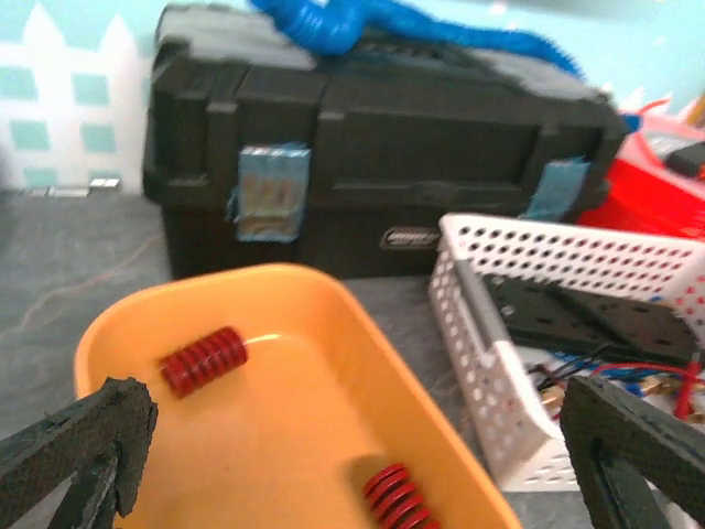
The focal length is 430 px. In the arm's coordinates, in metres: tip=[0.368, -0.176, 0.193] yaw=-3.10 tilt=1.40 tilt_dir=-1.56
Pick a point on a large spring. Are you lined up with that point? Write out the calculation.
Large spring: pixel (204, 360)
Spot straight below the gripper: below the picture
Error right in the picture ≈ -0.080 m
Error up in the picture ≈ 0.135 m
Picture right, in the arm's axes = (cos(yaw), sin(yaw)) = (cos(-3.10), sin(-3.10)) = (-0.999, -0.042)
Picture up, in the arm's axes = (-sin(yaw), cos(yaw)) = (0.042, -0.999)
Move = error right × picture right + error up × picture up = -0.080 × (-0.999, -0.042) + 0.135 × (0.042, -0.999) = (0.086, -0.132) m
Target = tip + move = (0.368, -0.176) + (0.086, -0.132) = (0.454, -0.308) m
Length of the move = √(0.086² + (-0.132)²) = 0.158 m
Lined up (within 0.02 m)? 0.158 ≥ 0.02, so no
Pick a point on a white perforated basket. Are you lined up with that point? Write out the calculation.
White perforated basket: pixel (615, 263)
Spot straight below the gripper: below the picture
Error right in the picture ≈ 0.279 m
Error up in the picture ≈ 0.297 m
Picture right, in the arm's axes = (cos(yaw), sin(yaw)) = (cos(-3.10), sin(-3.10)) = (-0.999, -0.042)
Picture up, in the arm's axes = (-sin(yaw), cos(yaw)) = (0.042, -0.999)
Move = error right × picture right + error up × picture up = 0.279 × (-0.999, -0.042) + 0.297 × (0.042, -0.999) = (-0.266, -0.308) m
Target = tip + move = (0.368, -0.176) + (-0.266, -0.308) = (0.102, -0.484) m
Length of the move = √((-0.266)² + (-0.308)²) = 0.407 m
Lined up (within 0.02 m)? 0.407 ≥ 0.02, so no
